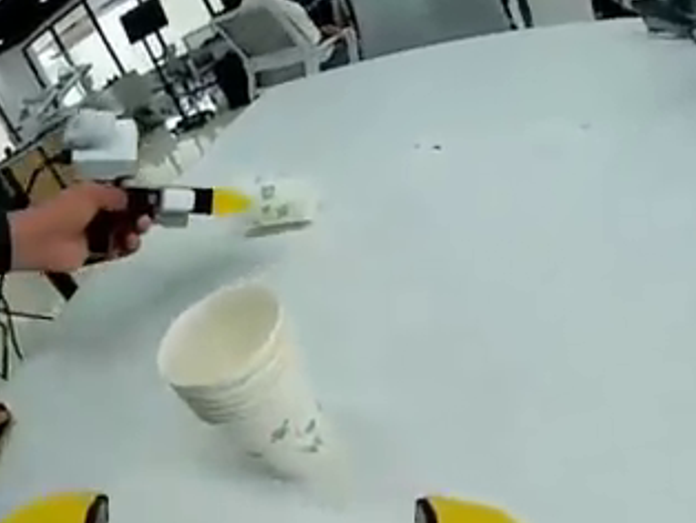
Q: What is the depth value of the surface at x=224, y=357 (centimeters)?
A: 25.7 centimeters.
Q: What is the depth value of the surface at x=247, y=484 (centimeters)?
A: 28.1 centimeters.
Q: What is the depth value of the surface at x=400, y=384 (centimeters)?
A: 31.5 centimeters.
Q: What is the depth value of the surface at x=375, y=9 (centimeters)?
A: 123.8 centimeters.
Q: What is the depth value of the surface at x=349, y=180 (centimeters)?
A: 59.5 centimeters.
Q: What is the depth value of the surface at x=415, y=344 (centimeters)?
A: 34.1 centimeters.
